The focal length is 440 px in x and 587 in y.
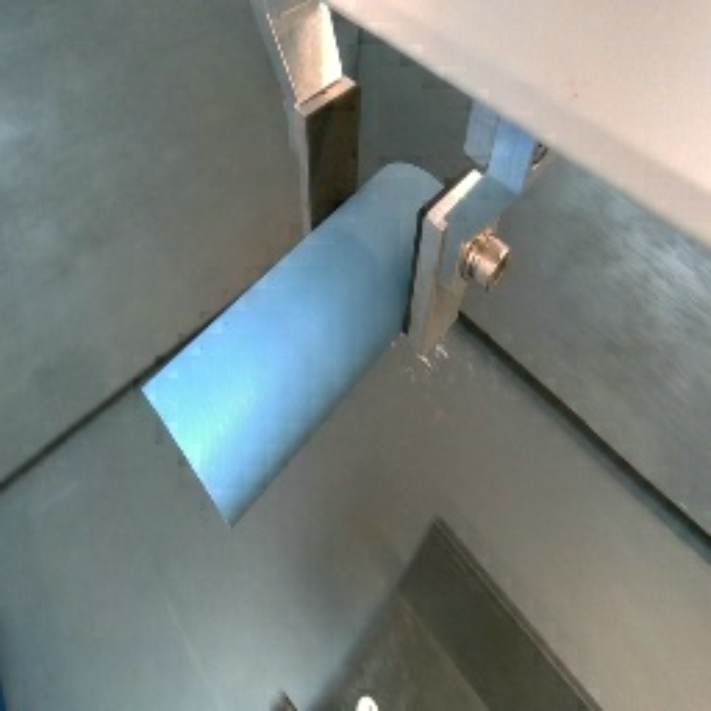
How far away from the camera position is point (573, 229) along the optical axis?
0.296 m

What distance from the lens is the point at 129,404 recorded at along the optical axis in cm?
31.3

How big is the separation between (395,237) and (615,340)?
21.7cm

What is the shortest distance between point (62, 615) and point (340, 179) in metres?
0.247

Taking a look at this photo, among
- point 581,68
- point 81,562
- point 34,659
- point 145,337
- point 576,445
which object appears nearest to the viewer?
point 581,68

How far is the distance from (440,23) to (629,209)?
0.267 m

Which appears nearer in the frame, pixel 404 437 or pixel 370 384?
pixel 404 437

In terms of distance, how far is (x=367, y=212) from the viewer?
0.455ft

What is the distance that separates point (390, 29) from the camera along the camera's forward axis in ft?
0.266

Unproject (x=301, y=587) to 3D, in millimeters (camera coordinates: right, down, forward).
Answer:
(-27, 100, 254)

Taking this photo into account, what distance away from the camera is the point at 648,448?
27.0 centimetres

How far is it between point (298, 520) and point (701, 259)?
272 mm

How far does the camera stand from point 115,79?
300mm

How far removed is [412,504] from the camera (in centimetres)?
27.6

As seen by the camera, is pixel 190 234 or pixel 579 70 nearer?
pixel 579 70

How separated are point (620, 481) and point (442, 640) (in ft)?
0.477

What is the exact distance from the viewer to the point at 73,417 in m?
0.298

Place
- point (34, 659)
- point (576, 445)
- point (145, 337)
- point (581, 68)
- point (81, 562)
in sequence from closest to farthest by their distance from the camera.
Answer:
1. point (581, 68)
2. point (34, 659)
3. point (81, 562)
4. point (576, 445)
5. point (145, 337)

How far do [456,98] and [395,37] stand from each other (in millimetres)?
291

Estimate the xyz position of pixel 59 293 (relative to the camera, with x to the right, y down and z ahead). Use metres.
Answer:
(-0.194, -0.033, 0.290)

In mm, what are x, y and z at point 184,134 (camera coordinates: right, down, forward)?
(-121, -126, 324)

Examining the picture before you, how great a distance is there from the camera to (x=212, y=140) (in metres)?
0.333

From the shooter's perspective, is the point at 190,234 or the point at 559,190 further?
the point at 190,234
